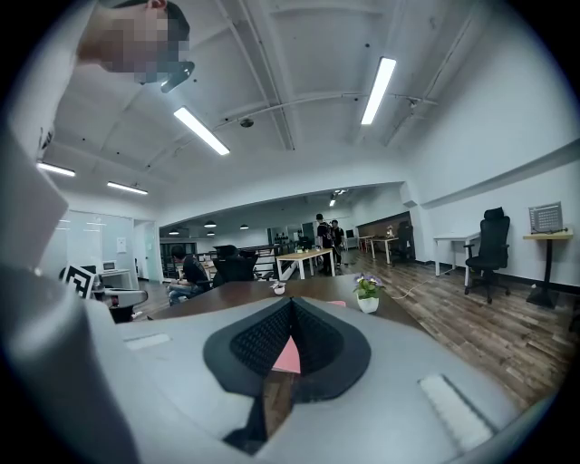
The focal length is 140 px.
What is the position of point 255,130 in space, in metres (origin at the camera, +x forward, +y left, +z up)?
(2.521, 0.798, 2.145)

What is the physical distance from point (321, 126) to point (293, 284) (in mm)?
3163

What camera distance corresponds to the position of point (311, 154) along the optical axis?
3117 millimetres

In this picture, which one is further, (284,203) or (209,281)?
(284,203)

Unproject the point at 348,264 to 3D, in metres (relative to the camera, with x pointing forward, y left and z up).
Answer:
(4.319, -1.919, -1.211)

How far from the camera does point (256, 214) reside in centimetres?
516.8

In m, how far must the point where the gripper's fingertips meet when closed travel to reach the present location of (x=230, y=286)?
1.14

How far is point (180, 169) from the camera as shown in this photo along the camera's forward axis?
3304 mm

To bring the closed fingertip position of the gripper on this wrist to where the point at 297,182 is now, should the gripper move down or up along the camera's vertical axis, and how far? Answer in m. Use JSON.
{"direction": "up", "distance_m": 1.151}

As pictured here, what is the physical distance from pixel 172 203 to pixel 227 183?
93.89 inches

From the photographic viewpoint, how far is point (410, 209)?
286.7 cm

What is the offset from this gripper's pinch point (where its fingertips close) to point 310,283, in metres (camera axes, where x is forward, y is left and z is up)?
(0.823, -0.141, -0.340)

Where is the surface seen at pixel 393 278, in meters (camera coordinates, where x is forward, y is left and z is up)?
(2.328, -2.110, -1.040)

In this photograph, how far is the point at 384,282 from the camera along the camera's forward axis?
7.500ft

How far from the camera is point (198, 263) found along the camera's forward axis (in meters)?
1.74

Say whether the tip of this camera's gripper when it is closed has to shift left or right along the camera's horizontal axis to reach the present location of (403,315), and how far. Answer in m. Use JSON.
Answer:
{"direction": "right", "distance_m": 0.402}

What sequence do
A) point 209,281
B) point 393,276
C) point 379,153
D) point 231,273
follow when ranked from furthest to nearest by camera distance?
point 379,153, point 393,276, point 209,281, point 231,273

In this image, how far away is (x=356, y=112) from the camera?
2.08 m

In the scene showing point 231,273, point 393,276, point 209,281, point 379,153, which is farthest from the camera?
point 379,153

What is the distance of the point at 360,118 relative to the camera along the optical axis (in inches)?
84.24

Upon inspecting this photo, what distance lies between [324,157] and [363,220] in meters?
3.10

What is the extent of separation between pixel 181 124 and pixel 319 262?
5696 mm

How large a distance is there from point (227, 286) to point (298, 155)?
3.24 meters

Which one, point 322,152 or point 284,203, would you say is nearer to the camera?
point 322,152

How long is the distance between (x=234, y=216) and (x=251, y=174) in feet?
8.39

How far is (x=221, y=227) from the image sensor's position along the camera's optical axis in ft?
17.69

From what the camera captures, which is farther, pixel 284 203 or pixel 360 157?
pixel 284 203
